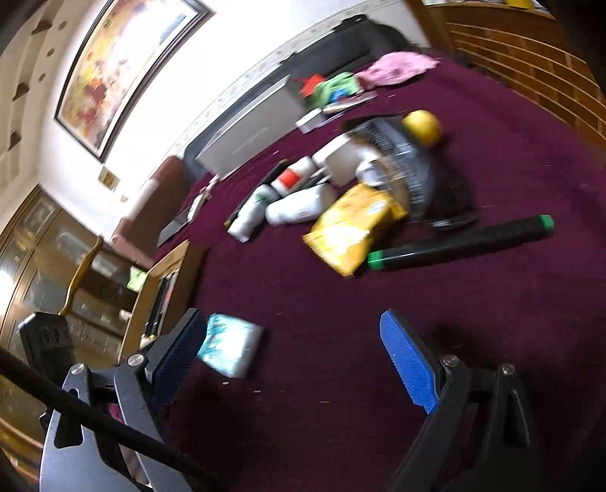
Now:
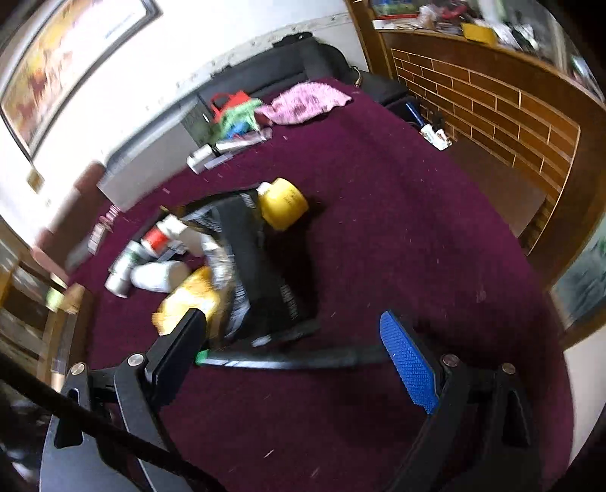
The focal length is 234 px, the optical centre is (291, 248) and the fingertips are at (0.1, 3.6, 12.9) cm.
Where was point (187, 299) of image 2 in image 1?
[343, 214]
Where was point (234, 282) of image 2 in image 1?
[406, 179]
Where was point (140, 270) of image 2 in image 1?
[276, 204]
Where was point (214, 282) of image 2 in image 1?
[379, 187]
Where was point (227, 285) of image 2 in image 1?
[399, 183]
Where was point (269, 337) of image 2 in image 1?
[447, 220]
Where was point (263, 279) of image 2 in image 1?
[437, 171]
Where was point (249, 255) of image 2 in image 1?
[420, 152]
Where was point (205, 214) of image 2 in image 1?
[366, 127]
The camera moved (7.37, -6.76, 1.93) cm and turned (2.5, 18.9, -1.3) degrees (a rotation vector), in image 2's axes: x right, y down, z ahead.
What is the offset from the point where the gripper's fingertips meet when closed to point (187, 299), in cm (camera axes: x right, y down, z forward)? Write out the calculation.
Match in image 1: (343, 214)
Lens distortion: too large to triangulate
Depth ≈ 17.6 cm
Right of the camera ≈ -8.6 cm
Down from the camera ≈ 4.2 cm
Offset = (right, down, depth) − fingertips = (-8.6, 4.2, 17.6) − (0.1, 3.6, 12.9) = (-8.7, 0.6, 4.7) cm
Between the fingers? no
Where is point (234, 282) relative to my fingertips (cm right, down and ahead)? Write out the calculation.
Match in image 1: (406, 179)
Lens distortion: too large to triangulate
Depth ≈ 14.7 cm
Right of the camera = (x − centre x) × depth ÷ focal length = (234 − 291) × 14.7 ÷ 234 = -3.6 cm
Down from the camera = (y − centre y) × depth ÷ focal length = (282 − 248) × 14.7 ÷ 234 = 2.1 cm
Offset = (right, down, depth) − fingertips = (-3.6, 2.1, 14.7) − (0.1, 3.6, 12.9) = (-3.7, -1.5, 1.8) cm
Between the fingers? no
